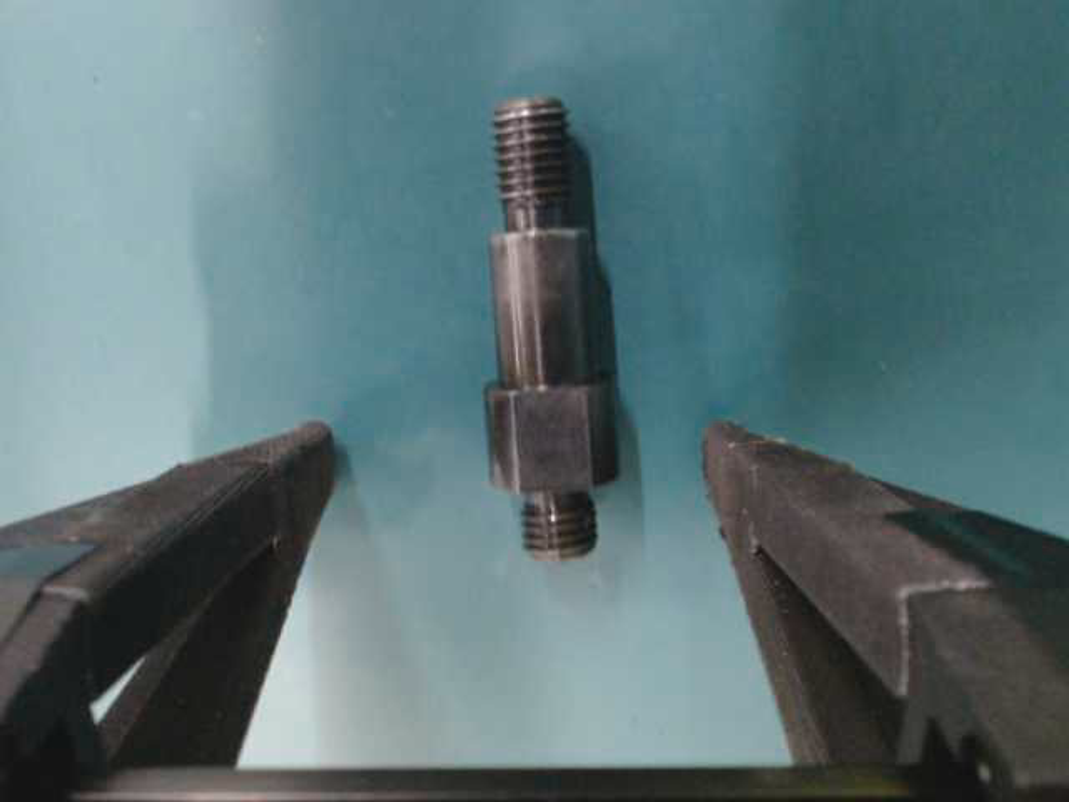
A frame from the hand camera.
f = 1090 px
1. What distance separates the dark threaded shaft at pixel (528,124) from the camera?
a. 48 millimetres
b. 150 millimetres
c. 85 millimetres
b
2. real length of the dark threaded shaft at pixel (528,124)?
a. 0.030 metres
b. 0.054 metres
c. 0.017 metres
c
